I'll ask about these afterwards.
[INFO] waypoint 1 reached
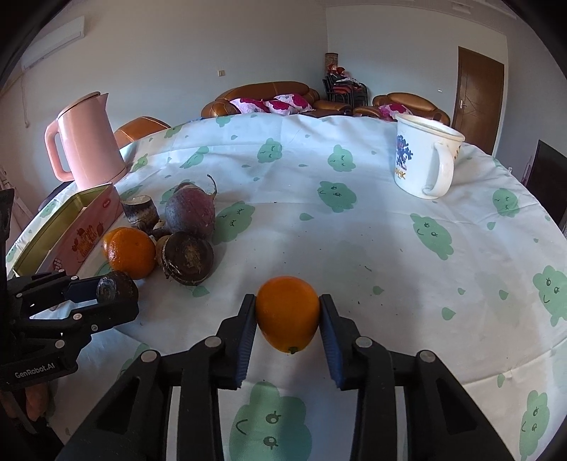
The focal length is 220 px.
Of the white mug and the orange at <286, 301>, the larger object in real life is the white mug.
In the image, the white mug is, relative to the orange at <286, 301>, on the right.
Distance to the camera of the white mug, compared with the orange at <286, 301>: farther.
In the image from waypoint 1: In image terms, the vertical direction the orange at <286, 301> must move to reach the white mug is up.
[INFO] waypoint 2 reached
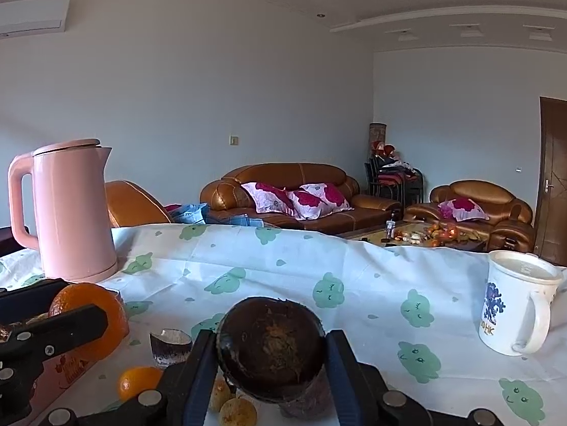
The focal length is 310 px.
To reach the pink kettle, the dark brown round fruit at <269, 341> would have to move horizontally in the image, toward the left.
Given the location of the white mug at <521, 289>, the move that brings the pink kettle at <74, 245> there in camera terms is 0.552 m to the right, 0.050 m down and 0.187 m back.
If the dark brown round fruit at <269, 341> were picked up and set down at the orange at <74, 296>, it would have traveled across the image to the left.
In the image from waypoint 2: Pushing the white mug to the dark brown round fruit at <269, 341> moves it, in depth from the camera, closer
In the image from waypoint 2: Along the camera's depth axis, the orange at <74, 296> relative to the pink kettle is closer.
